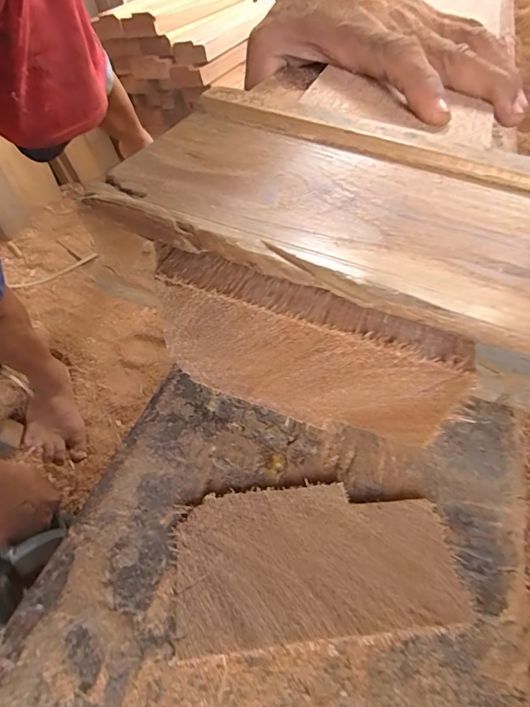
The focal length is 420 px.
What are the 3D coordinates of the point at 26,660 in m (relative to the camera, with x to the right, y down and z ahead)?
(-0.080, 0.103, 0.142)

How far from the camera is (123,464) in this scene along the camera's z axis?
7.37 inches

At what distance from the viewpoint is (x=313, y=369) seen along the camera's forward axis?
0.478 ft

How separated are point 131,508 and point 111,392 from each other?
77.3 centimetres

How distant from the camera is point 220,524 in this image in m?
0.168

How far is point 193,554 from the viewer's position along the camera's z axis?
160 mm

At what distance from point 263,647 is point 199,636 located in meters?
0.022

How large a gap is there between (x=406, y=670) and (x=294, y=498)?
0.069 m

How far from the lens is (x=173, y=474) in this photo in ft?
0.608

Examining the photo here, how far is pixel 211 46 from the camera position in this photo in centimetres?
113.9

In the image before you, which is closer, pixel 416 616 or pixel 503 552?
pixel 416 616

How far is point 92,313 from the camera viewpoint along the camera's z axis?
3.349 ft

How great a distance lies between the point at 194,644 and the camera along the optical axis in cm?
14.3

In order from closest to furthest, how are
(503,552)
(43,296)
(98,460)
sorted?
1. (503,552)
2. (98,460)
3. (43,296)

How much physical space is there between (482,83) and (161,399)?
0.254m

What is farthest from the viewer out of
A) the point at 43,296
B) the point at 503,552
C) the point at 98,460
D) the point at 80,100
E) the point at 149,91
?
the point at 149,91

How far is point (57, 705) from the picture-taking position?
13.6cm

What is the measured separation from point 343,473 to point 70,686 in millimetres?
125

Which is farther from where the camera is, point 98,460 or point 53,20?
point 98,460

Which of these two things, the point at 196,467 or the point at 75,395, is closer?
the point at 196,467

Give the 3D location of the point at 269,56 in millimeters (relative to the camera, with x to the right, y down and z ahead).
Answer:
(3, -193, 275)

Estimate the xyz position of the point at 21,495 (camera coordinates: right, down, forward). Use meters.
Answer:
(-0.283, 0.164, 0.491)
